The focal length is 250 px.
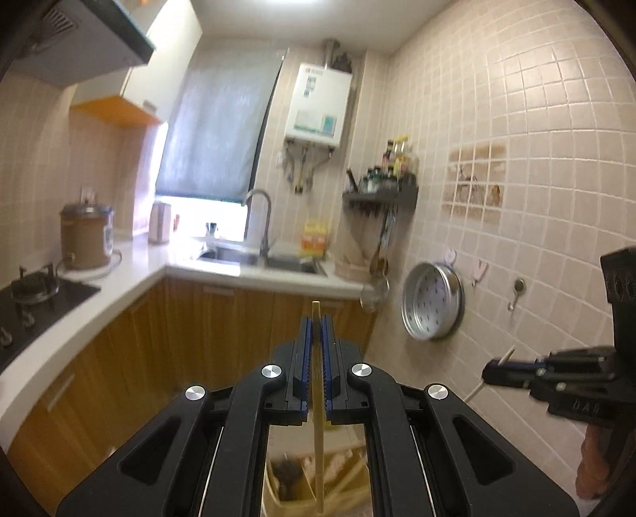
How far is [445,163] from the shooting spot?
771 millimetres

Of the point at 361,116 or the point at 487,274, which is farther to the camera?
the point at 361,116

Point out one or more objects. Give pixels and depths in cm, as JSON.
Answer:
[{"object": "yellowish chopstick", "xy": [318, 445], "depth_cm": 11.5}]

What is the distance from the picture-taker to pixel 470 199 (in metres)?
0.648

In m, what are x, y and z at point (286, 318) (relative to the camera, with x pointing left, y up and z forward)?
(0.147, -0.255, 1.098)

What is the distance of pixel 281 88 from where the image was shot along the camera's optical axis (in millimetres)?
1302

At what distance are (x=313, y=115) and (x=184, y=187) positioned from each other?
929 millimetres

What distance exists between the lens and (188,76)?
3.741ft

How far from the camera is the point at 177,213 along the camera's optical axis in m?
1.425

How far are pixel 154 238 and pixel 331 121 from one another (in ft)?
4.099

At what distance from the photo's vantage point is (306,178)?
1488 millimetres

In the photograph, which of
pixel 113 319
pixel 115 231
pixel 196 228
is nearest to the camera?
pixel 113 319

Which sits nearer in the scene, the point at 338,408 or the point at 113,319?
the point at 338,408

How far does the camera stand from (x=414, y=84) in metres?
0.950

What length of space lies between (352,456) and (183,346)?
107.0cm

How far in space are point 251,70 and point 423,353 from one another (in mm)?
1880

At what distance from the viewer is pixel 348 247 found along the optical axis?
126.7 centimetres

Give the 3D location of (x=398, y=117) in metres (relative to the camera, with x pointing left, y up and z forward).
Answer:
(-0.445, 0.801, 1.122)
